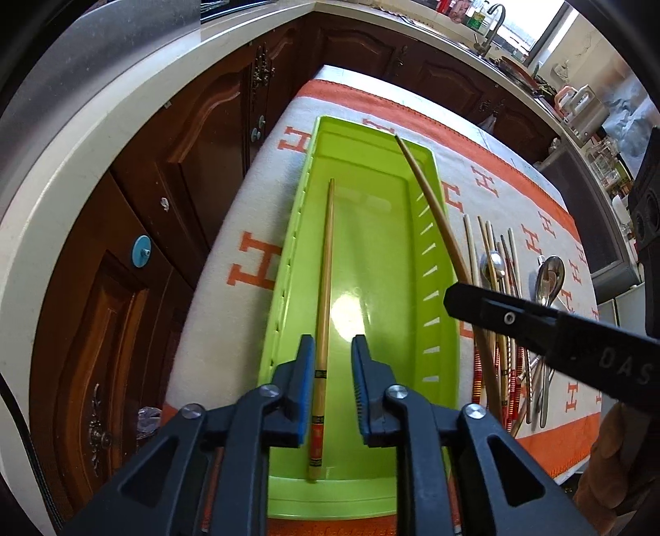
> How much distance separates the camera from the point at <250, 80>?
a) 38.2 cm
b) 17.6 cm
a) 38.2 cm
> Q: distance between the point at <191, 111> and the point at <391, 385>?
a) 35.7 cm
b) 17.1 cm
a) 35.7 cm
> Looking at this photo, what's the depth of the point at <346, 430>?
a) 8.4 cm
b) 14.7 cm
b) 14.7 cm
> Taking 5 cm as the threshold, is the point at <391, 385> beyond it from the camera?
a) No
b) Yes
b) Yes
> Which is farther away in this picture, the point at <541, 221> or the point at <191, 111>?
a) the point at <191, 111>
b) the point at <541, 221>
b) the point at <541, 221>
